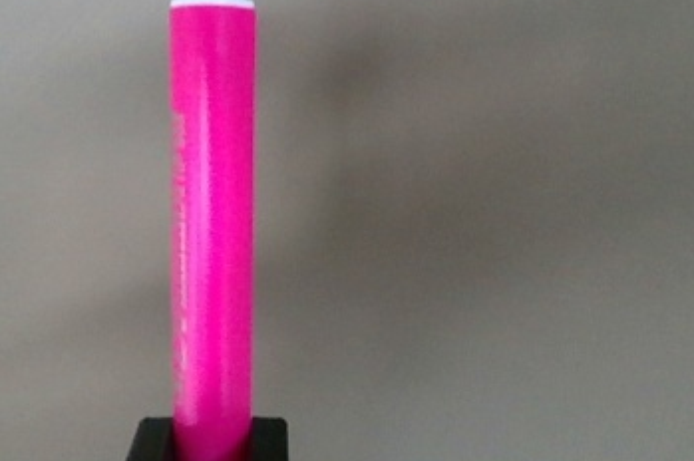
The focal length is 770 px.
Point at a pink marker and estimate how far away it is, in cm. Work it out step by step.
Pixel: (209, 16)
Endpoints: (173, 236), (251, 236)
Apparent size = 251 − 173 = 78 px
True size ≈ 1.3 cm
Distance from the camera = focal length × true size ÷ apparent size = 770 × 1.3 ÷ 78 = 12.8 cm
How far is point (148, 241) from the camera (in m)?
0.252
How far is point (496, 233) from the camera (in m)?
0.247
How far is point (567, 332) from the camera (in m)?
0.257
